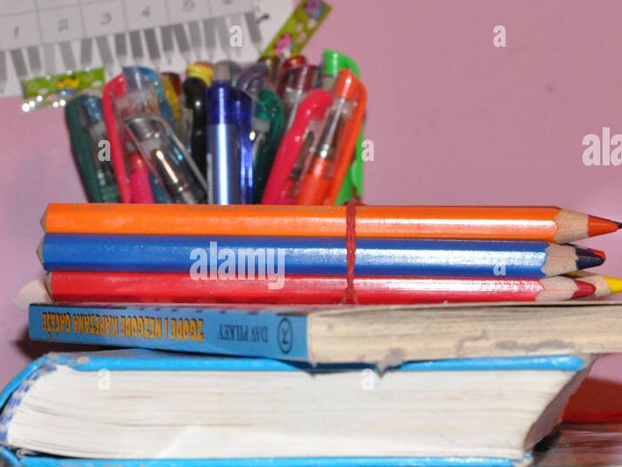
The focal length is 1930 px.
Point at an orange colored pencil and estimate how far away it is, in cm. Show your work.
Location: (331, 221)
Edge pixels: (43, 216), (618, 226)
Span in the image = √((618 − 43)² + (226 − 216)²) = 575 px
Actual span ≈ 17.1 cm
Distance = focal length × actual span ÷ span in the image = 1930 × 17.1 ÷ 575 = 57.4 cm
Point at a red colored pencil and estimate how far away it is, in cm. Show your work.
Location: (302, 288)
Edge pixels: (47, 284), (590, 288)
Span in the image = √((590 − 47)² + (288 − 284)²) = 543 px
Actual span ≈ 16.1 cm
Distance = focal length × actual span ÷ span in the image = 1930 × 16.1 ÷ 543 = 57.2 cm
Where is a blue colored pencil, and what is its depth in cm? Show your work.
Location: (314, 255)
Edge pixels: (39, 251), (602, 260)
Span in the image = √((602 − 39)² + (260 − 251)²) = 563 px
Actual span ≈ 16.6 cm
Distance = focal length × actual span ÷ span in the image = 1930 × 16.6 ÷ 563 = 56.9 cm
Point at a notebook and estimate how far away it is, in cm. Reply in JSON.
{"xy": [281, 409], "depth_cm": 52.2}
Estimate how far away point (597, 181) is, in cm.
74.8
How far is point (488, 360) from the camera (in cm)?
51.5
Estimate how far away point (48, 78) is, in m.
0.74
